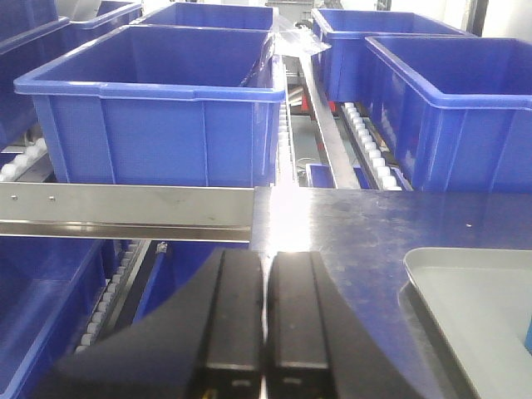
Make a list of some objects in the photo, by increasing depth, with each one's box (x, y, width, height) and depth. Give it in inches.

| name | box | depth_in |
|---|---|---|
| gray tray | [404, 248, 128, 151] | 13.7 |
| blue plastic bin | [15, 26, 269, 161] | 21.2 |
| blue object | [367, 37, 165, 155] | 21.4 |
| blue object | [0, 18, 75, 132] | 30.3 |
| clear plastic bag | [239, 13, 92, 74] | 32.1 |
| blue plastic bin | [312, 9, 158, 93] | 39.5 |
| blue plastic bin | [71, 1, 70, 44] | 43.0 |
| blue plastic bin | [0, 237, 105, 162] | 46.5 |
| blue plastic bin | [133, 2, 141, 28] | 53.0 |

